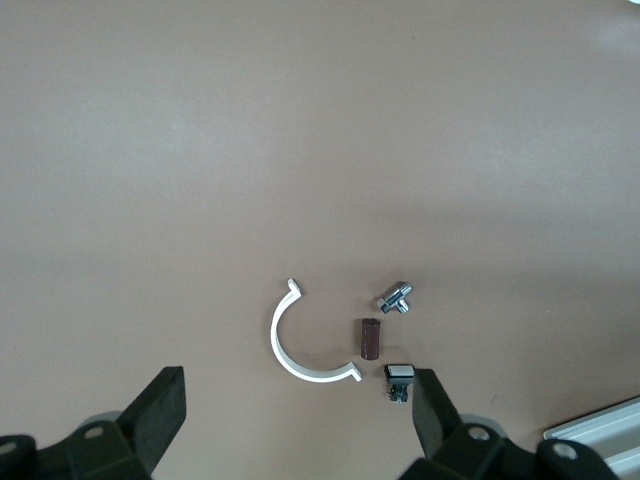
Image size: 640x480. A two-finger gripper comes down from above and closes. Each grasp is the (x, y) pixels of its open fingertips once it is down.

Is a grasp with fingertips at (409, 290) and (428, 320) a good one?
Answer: No

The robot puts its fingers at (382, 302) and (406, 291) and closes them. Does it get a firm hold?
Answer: No

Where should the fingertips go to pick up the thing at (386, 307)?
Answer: [[371, 309], [417, 285]]

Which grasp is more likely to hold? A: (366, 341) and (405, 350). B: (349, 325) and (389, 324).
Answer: B

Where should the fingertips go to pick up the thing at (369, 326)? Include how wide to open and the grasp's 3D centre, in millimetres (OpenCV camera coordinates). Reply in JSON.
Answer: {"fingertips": [[354, 337], [383, 337]], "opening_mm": 48, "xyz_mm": [75, 151, 631]}

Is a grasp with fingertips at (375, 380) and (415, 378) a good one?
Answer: Yes

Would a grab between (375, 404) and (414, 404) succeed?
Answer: No

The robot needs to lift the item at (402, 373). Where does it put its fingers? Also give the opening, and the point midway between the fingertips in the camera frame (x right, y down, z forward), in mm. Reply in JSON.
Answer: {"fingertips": [[379, 381], [411, 381]], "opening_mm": 55, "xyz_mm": [121, 229, 646]}

